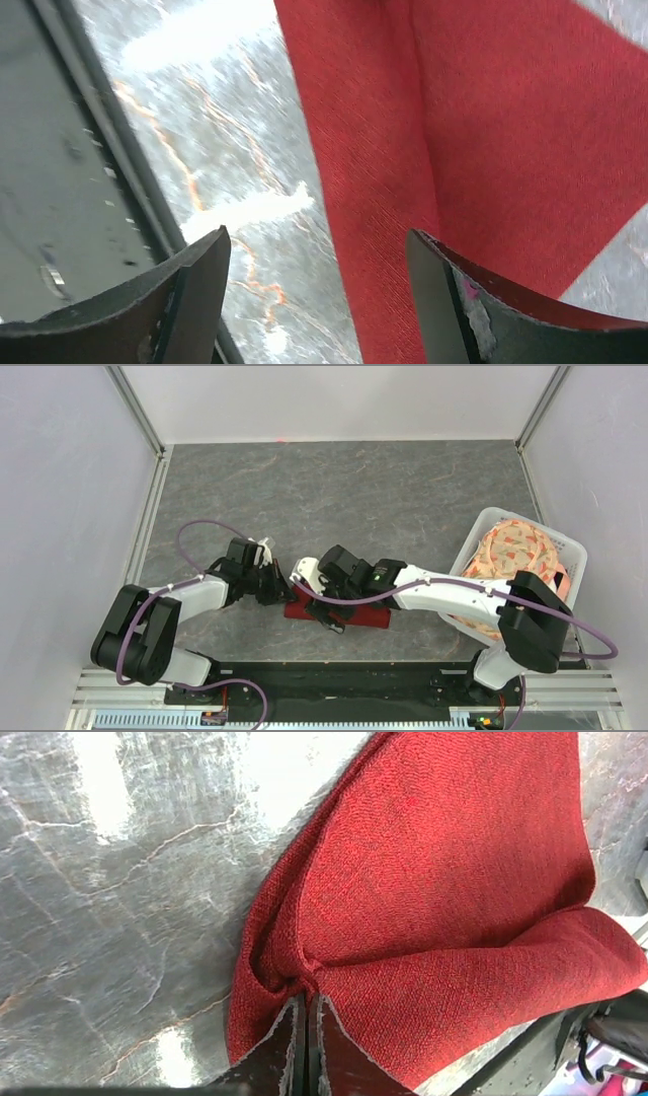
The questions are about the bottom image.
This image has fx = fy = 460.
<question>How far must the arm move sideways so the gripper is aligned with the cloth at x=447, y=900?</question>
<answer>5.9 centimeters to the right</answer>
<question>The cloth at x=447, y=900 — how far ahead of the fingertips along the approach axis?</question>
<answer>approximately 6.0 centimeters</answer>
